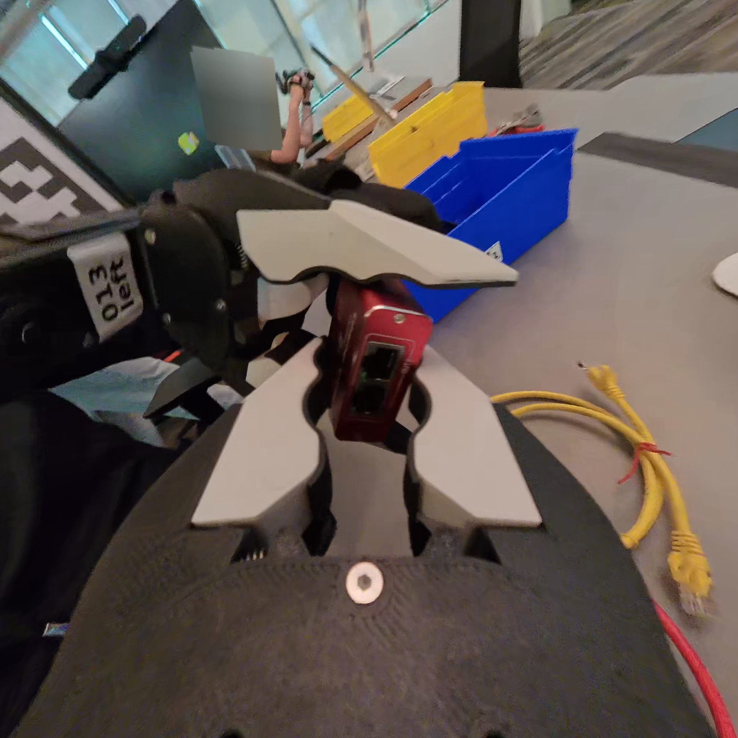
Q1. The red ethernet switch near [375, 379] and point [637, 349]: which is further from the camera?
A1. Of the red ethernet switch near [375, 379] and point [637, 349], the one with the larger depth is point [637, 349].

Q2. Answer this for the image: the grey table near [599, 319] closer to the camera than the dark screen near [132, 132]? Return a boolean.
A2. true

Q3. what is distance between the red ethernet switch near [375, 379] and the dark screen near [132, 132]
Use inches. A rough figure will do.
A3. The dark screen near [132, 132] lies at a distance from the red ethernet switch near [375, 379] of about 163 inches.

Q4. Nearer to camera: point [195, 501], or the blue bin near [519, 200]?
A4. Between point [195, 501] and the blue bin near [519, 200], the one more in the foreground is point [195, 501].

